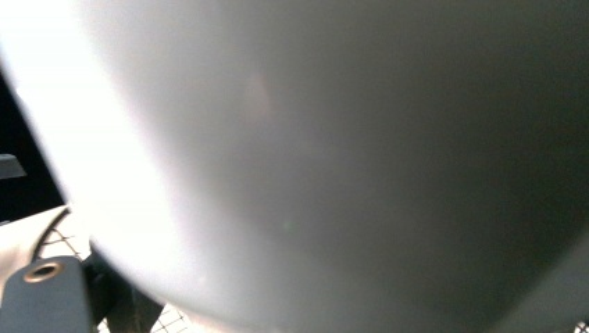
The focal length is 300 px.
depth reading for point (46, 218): 39.0 centimetres
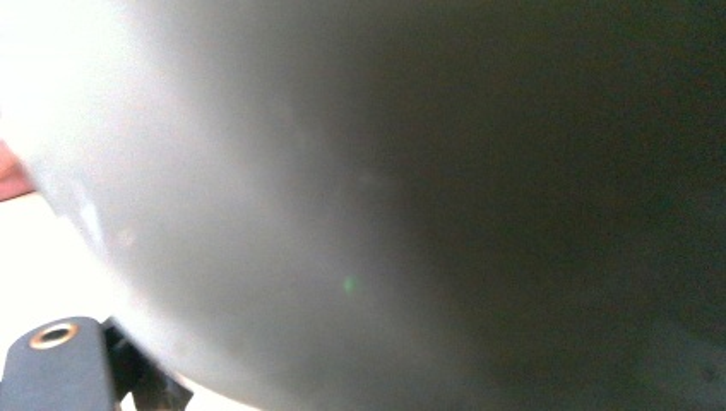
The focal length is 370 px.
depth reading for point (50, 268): 26.8 centimetres
